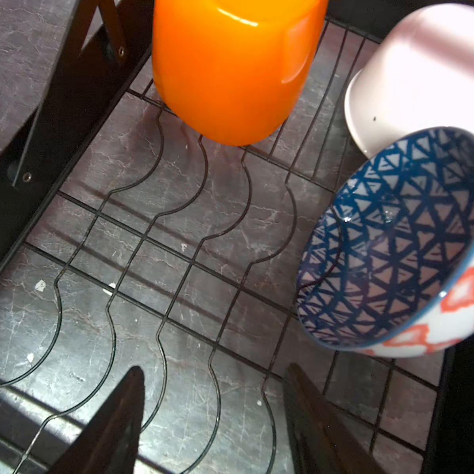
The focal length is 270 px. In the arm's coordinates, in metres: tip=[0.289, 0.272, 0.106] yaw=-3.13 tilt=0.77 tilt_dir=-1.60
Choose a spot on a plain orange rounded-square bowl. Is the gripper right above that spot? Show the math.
Plain orange rounded-square bowl: at (232, 50)
Spot straight below the gripper: (206, 355)
Offset right in the image ≈ 0.010 m
Offset up in the image ≈ 0.143 m
Image right, in the arm's axes = (cos(yaw), sin(yaw)) = (cos(-3.13), sin(-3.13)) = (-1.000, -0.012)
Image up, in the arm's axes = (-sin(yaw), cos(yaw)) = (0.012, -1.000)
Move = offset right · image right + offset up · image up = 0.010 · (-1.000, -0.012) + 0.143 · (0.012, -1.000) = (-0.008, -0.143) m
New position = tip + move = (0.289, 0.272) + (-0.008, -0.143) = (0.281, 0.129) m
Distance to move = √((-0.008)² + (-0.143)²) = 0.143 m
Lined up (within 0.02 m)? 0.143 ≥ 0.02, so no
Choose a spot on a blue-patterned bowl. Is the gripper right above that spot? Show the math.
Blue-patterned bowl: at (414, 254)
Spot straight below the gripper: (206, 355)
Offset right in the image ≈ 0.127 m
Offset up in the image ≈ 0.059 m
Image right, in the arm's axes = (cos(yaw), sin(yaw)) = (cos(-3.13), sin(-3.13)) = (-1.000, -0.012)
Image up, in the arm's axes = (-sin(yaw), cos(yaw)) = (0.012, -1.000)
Move = offset right · image right + offset up · image up = 0.127 · (-1.000, -0.012) + 0.059 · (0.012, -1.000) = (-0.126, -0.061) m
New position = tip + move = (0.289, 0.272) + (-0.126, -0.061) = (0.163, 0.211) m
Distance to move = √((-0.126)² + (-0.061)²) = 0.140 m
Lined up (within 0.02 m)? 0.140 ≥ 0.02, so no
